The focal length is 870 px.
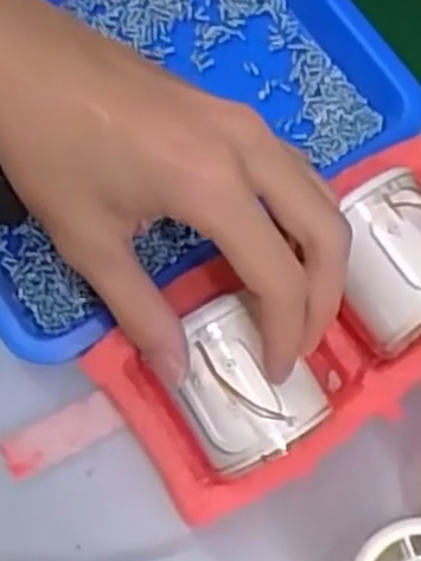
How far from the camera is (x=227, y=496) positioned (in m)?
0.34

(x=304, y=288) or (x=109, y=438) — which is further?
(x=109, y=438)

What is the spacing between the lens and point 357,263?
34.2 centimetres

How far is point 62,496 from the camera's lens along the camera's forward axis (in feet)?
1.22

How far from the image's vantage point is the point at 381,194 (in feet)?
1.12

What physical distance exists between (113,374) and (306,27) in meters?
0.20

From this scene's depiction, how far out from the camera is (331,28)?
1.385 ft

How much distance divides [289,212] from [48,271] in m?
0.14

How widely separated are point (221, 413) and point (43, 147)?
11.6 centimetres

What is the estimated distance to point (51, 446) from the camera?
0.37 meters

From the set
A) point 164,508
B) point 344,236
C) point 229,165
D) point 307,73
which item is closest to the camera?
point 229,165

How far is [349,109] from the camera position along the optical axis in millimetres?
418

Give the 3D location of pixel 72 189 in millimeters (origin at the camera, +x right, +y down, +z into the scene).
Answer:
(-46, -30, 288)

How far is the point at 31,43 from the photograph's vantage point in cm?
28.7

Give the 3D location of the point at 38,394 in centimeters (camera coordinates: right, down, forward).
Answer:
(-7.4, 4.9, 37.8)

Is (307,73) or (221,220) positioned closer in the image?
(221,220)

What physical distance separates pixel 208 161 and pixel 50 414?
0.16 meters

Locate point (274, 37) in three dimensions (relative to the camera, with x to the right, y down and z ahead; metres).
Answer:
(0.032, -0.121, 0.429)

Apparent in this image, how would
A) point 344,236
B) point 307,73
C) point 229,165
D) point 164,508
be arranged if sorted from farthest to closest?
point 307,73
point 164,508
point 344,236
point 229,165

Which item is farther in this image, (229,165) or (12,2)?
(12,2)

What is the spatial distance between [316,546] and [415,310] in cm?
11.1

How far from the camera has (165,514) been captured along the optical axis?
0.37 meters

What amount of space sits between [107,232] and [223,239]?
0.136 feet
